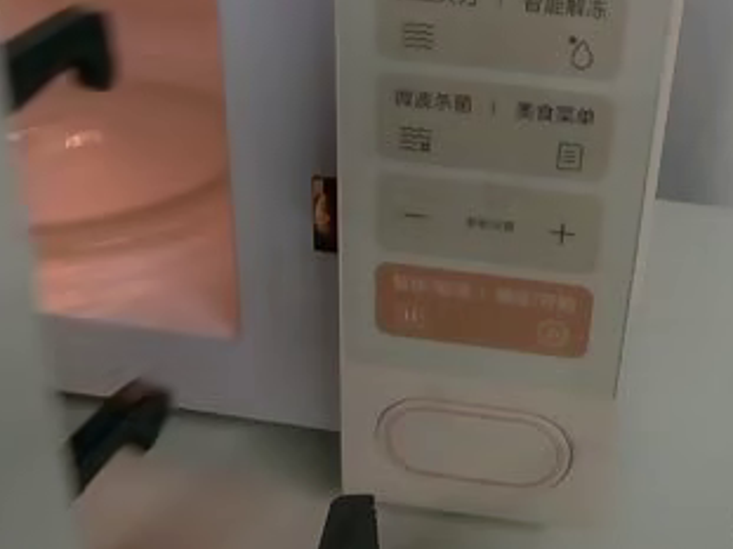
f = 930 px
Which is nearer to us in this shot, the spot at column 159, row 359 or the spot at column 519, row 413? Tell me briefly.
The spot at column 519, row 413 is nearer the lens.
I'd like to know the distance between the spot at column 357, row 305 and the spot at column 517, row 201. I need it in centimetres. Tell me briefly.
Looks like 5.6cm.
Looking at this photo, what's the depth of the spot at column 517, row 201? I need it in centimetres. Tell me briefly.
About 23.1cm.
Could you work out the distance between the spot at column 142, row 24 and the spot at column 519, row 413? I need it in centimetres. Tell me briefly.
Approximately 39.9cm.
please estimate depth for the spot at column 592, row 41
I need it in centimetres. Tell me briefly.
Somewhere near 20.6cm.
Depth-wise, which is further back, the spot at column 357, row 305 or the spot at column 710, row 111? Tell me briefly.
The spot at column 710, row 111 is more distant.
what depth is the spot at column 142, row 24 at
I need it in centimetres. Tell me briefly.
Its depth is about 57.0cm.
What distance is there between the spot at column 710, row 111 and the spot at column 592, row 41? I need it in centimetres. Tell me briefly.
They're about 39.1cm apart.
